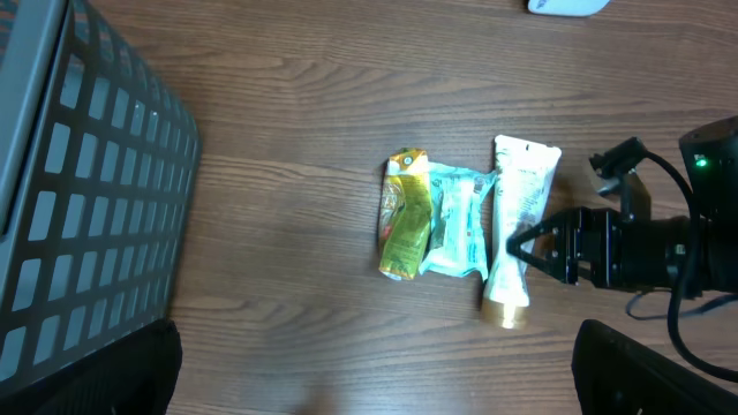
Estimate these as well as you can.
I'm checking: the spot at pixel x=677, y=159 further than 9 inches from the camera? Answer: Yes.
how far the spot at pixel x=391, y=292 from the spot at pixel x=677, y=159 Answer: 15.0 inches.
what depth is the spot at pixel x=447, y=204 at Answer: 15.9 inches.
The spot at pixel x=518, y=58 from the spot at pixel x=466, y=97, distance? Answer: 3.2 inches.
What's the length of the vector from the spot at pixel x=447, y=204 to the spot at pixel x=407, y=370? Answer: 7.7 inches.
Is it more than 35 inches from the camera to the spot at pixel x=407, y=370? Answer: No.
